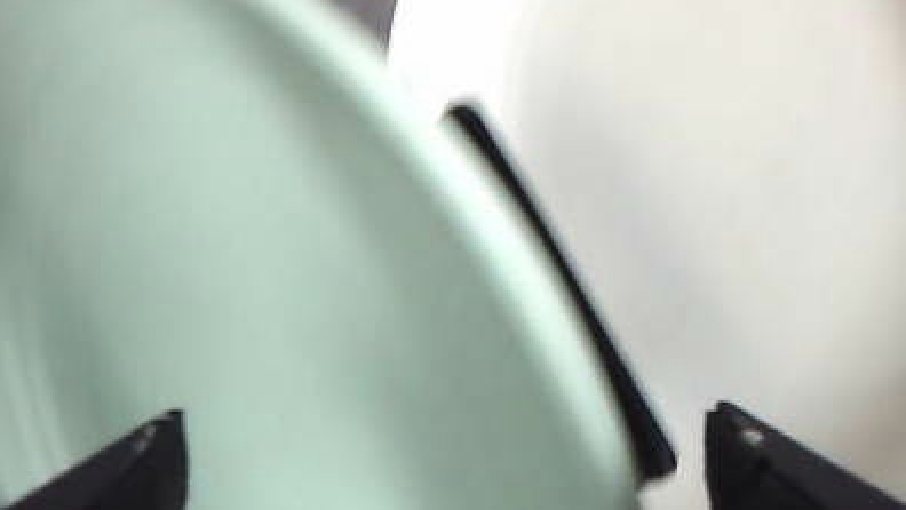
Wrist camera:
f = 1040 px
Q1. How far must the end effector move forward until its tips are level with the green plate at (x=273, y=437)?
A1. Around 2.3 in forward.

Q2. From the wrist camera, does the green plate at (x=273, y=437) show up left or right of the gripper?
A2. left

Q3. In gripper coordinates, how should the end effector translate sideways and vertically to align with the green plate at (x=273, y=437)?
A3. It's 1.3 in left and 1.2 in down.

